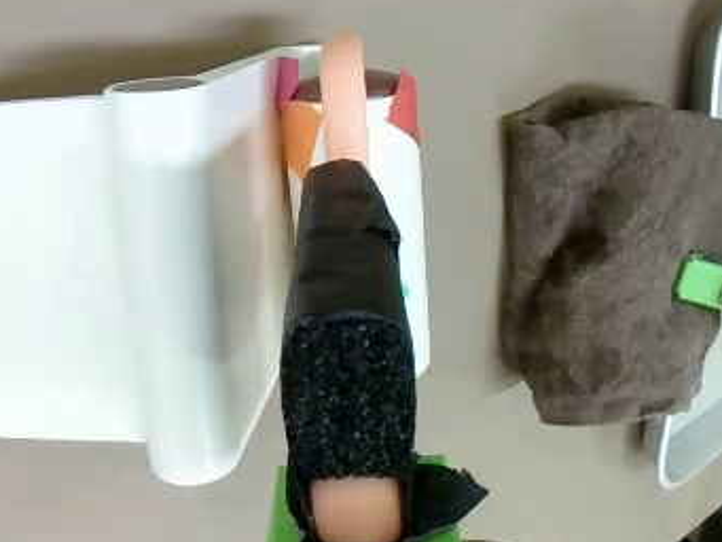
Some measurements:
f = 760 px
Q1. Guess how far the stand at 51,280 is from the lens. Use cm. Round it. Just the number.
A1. 20

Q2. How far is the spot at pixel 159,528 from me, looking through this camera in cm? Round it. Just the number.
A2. 30

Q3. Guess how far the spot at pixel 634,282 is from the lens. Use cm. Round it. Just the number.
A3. 36

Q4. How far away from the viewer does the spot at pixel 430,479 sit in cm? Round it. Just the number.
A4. 13

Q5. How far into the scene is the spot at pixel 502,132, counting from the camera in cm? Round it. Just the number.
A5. 35

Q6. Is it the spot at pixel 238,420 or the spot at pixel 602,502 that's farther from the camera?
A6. spot at pixel 602,502

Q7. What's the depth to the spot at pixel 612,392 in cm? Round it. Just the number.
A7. 37

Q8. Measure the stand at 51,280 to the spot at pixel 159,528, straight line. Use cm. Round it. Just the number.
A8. 14

